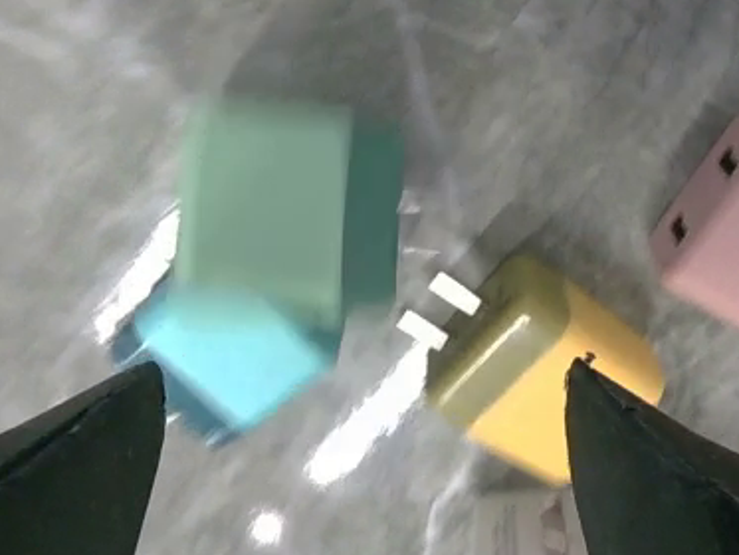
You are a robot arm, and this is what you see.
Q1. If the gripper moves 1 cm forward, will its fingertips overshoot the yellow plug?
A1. no

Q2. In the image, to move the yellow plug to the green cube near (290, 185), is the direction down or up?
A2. up

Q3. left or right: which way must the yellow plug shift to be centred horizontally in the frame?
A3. left

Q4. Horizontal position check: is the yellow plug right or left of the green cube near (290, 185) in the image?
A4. right

